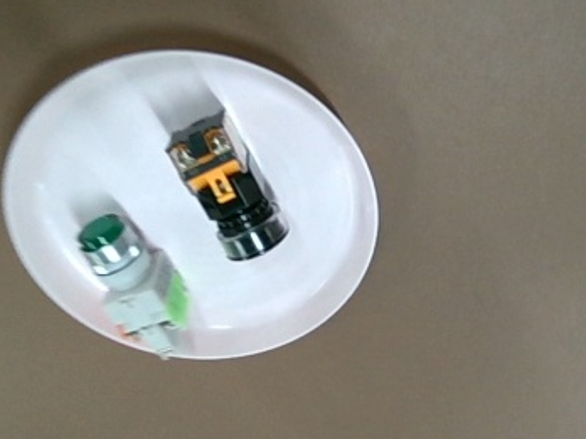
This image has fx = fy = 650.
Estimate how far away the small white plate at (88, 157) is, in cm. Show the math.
Physical size ~ 18.2 cm
Edge pixels: (4, 204), (376, 204)
Size in pixels = 376 - 4 = 372 px
Distance from the camera = focal length * physical size / size in pixels = 650 * 18.2 / 372 = 31.8 cm
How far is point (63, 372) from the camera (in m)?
0.399
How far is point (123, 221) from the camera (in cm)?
32.7
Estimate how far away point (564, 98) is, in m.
0.333
